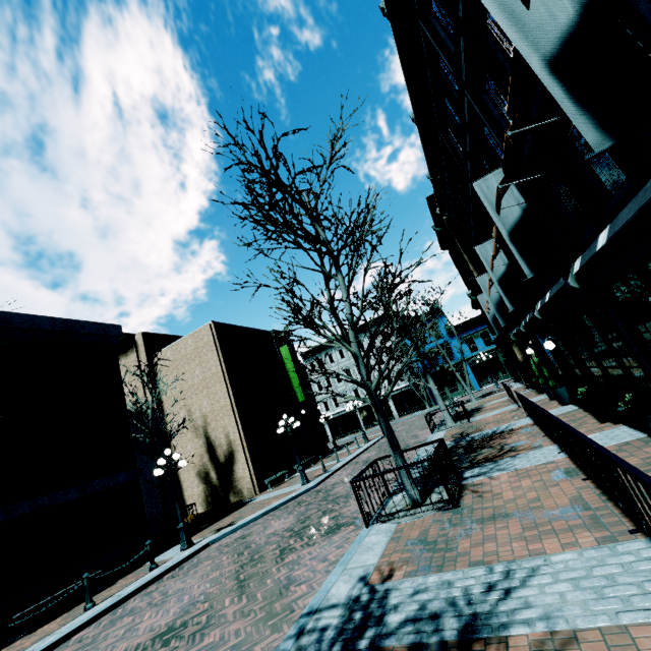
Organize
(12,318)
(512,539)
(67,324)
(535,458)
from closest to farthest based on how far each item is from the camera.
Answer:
(512,539)
(535,458)
(12,318)
(67,324)

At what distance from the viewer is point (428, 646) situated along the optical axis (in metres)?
3.36

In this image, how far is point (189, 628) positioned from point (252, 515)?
8.23m

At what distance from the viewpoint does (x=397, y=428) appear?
99.1 ft

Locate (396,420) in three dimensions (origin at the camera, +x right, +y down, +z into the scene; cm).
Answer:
(870, 1171, 4006)

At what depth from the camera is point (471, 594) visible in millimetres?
3840

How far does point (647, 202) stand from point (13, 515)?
55.9ft

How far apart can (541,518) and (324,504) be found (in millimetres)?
8222

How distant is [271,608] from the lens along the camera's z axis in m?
5.62

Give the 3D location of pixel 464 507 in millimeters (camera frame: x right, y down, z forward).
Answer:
(2771, 3624, 6496)

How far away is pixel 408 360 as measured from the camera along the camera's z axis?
757 centimetres

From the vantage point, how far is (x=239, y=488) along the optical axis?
20.3 metres

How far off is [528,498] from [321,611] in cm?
398

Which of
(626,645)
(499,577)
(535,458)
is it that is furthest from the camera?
(535,458)

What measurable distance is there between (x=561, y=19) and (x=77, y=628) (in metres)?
14.5

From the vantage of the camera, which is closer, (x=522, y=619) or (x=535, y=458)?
(x=522, y=619)

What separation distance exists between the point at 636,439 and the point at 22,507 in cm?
1705

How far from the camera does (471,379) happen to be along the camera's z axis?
3853 cm

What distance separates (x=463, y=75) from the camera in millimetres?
8641

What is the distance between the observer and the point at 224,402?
21625mm

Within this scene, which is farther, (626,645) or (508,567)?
(508,567)

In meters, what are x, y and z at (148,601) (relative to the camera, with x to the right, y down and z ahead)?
(-4.57, 7.11, 8.38)
